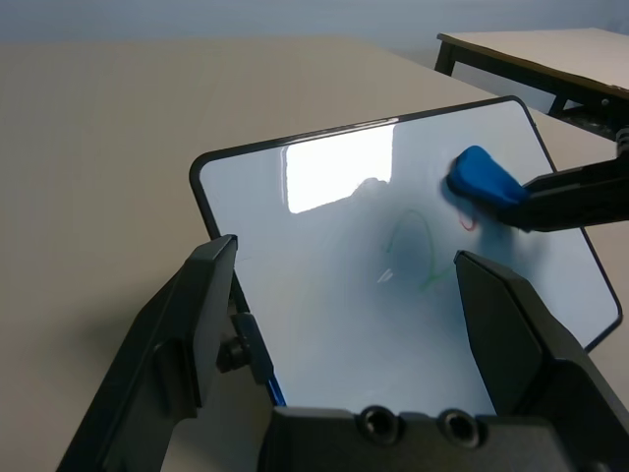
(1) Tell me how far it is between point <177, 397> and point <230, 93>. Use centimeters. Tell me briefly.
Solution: Looks like 39.5 centimeters.
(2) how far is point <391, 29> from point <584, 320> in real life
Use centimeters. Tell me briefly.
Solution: Just about 73.4 centimeters.
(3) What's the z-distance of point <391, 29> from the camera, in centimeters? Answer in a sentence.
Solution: I'd say 76.9 centimeters.
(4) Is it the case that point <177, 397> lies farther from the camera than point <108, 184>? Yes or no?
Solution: no
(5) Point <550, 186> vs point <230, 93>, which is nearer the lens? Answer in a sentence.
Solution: Point <550, 186> is nearer the lens.
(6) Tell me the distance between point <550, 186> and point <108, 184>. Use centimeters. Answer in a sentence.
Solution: The distance is about 27.2 centimeters.
